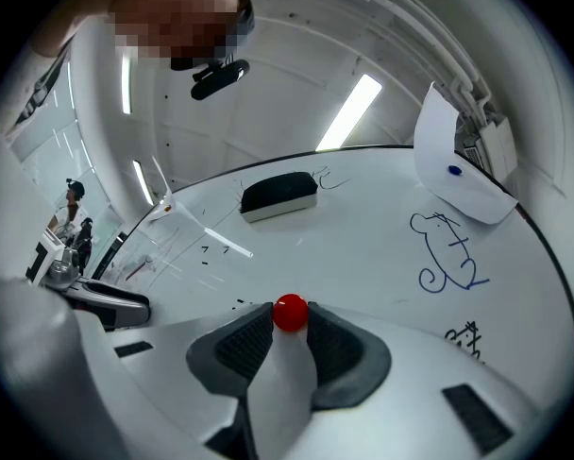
**Question:** For this image, is the camera closer to the red magnet at pixel (290, 313) or not, when compared with point (172, 208)? (yes/no)
**Answer:** Yes

**Question:** Can you see whether point (364, 297) or point (380, 137) is farther from the camera?
**Answer:** point (380, 137)

**Question:** In terms of distance from the camera, does point (280, 250) exceed point (247, 182)? (yes/no)
**Answer:** No

